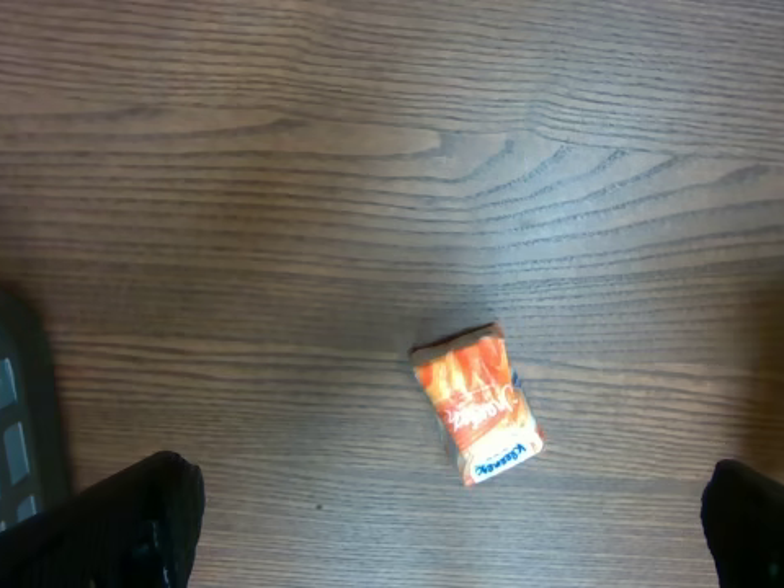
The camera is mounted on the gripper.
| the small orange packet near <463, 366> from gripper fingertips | 7 inches |
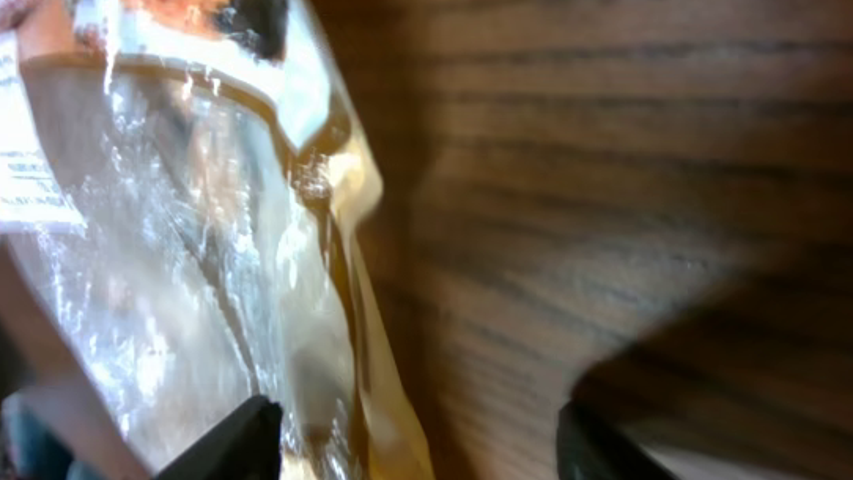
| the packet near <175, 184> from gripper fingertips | 3 inches |
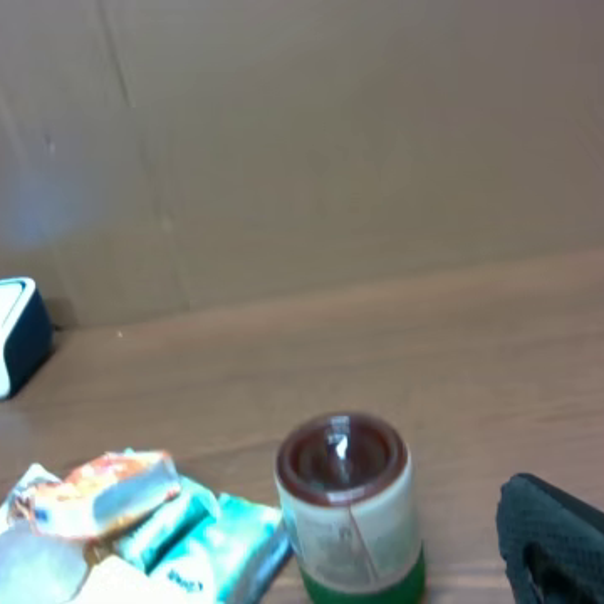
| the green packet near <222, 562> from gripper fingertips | 9 inches |
